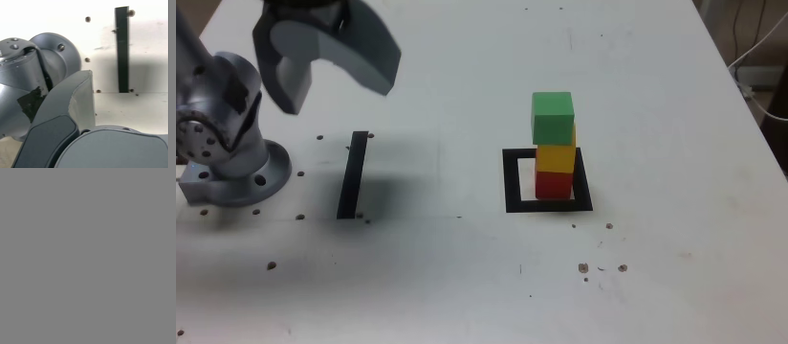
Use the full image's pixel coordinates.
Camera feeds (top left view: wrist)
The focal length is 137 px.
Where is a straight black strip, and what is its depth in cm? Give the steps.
Pixel: (122, 49)
Edges: (121, 7), (121, 92)
Size in the image = 92 − 7 = 85 px
Actual size ≈ 14.8 cm
Distance = focal length × actual size / size in the image = 137 × 14.8 / 85 = 23.9 cm
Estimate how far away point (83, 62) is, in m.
0.250
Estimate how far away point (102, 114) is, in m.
0.312
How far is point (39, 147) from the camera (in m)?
0.061
